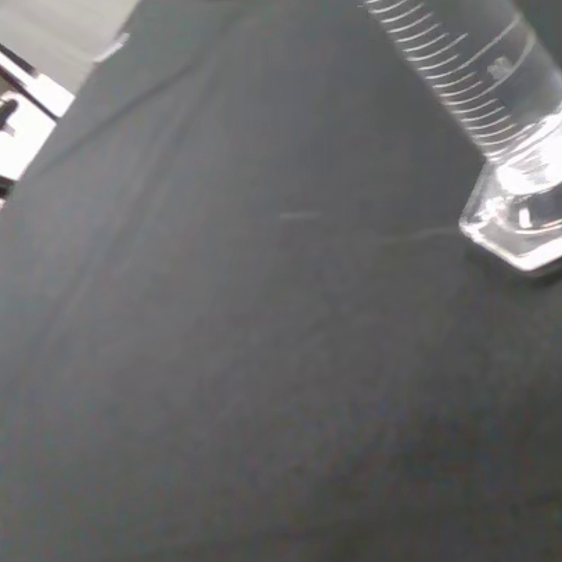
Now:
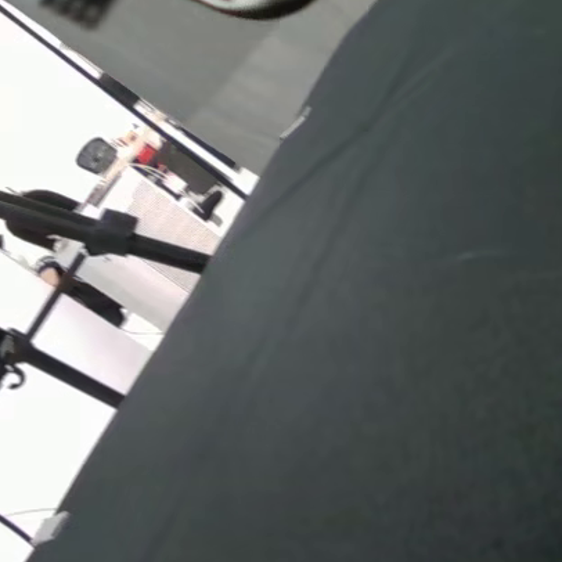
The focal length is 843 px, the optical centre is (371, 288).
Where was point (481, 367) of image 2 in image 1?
[291, 322]
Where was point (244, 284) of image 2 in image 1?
[55, 216]
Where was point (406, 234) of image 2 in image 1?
[227, 187]
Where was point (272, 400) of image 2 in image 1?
[87, 339]
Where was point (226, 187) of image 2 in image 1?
[22, 95]
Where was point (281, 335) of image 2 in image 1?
[97, 274]
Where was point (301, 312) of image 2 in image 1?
[118, 252]
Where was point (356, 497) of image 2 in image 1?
[172, 433]
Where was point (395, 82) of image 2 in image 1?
[219, 25]
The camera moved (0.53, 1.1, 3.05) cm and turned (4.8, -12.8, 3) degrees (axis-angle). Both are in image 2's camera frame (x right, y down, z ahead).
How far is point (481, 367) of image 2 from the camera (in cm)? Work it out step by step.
In image 1: (291, 322)
Lens distortion: small
Without the rotation = (291, 322) rotated by (-4.8, 12.8, -3) degrees = (484, 393)
Shift in y = 393 − 367 = 26 px
Pixels from centre = 393 − 288 = 105 px
Depth = (focal length × move down − pixels from centre × move ahead) ÷ shift = (843 × 1.1 − 105 × 3.05) ÷ 26 = (927.3 − 320.25) ÷ 26 = 607.05 ÷ 26 = 23.3 cm
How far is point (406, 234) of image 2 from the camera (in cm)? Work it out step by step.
In image 1: (227, 187)
Lens distortion: small
Without the rotation = (227, 187) rotated by (-4.8, 12.8, -3) degrees = (414, 262)
Shift in y = 262 − 234 = 28 px
Pixels from centre = 262 − 288 = -26 px
Depth = (focal length × move down − pixels from centre × move ahead) ÷ shift = (843 × 1.1 − (-26) × 3.05) ÷ 28 = (927.3 − (-79.3)) ÷ 28 = 1006.6 ÷ 28 = 36.0 cm
